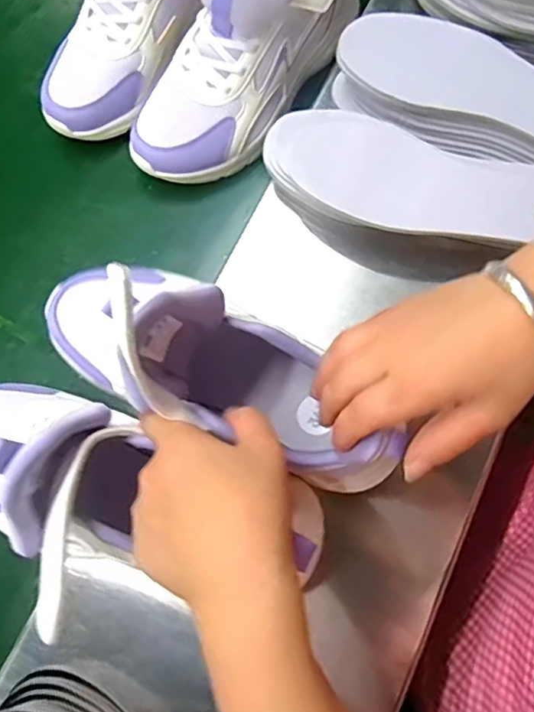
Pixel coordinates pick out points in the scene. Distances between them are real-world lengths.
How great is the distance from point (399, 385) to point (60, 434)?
163 mm

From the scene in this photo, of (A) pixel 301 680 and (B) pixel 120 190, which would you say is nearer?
(A) pixel 301 680

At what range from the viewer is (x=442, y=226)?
0.394 metres

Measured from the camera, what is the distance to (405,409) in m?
0.267

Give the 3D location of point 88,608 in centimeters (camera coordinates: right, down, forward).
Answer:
(-12.0, 16.8, 41.2)

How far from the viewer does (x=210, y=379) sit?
422 mm

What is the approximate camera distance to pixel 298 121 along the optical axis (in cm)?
42.0

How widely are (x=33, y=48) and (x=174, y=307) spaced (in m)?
0.389

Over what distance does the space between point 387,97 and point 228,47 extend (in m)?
0.129

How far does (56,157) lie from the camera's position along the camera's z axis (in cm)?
50.7

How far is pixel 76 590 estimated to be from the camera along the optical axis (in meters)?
0.411

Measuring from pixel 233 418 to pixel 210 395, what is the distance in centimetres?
10.4

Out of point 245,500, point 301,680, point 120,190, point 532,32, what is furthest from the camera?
point 120,190

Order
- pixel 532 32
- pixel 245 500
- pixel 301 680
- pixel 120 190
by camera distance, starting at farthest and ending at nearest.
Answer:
1. pixel 120 190
2. pixel 532 32
3. pixel 245 500
4. pixel 301 680

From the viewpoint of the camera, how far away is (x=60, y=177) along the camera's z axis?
506 millimetres

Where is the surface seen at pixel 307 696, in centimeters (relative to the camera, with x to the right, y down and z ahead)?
(1.6, 13.3, 24.2)

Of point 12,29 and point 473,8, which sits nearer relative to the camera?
point 473,8

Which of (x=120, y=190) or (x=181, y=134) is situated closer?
(x=181, y=134)

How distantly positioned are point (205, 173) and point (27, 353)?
205 mm

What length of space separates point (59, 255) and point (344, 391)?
31.0 centimetres

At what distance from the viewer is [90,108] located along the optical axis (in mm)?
457

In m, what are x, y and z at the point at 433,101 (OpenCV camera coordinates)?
(0.126, -0.192, 0.413)

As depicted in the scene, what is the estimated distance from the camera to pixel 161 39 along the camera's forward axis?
461 millimetres
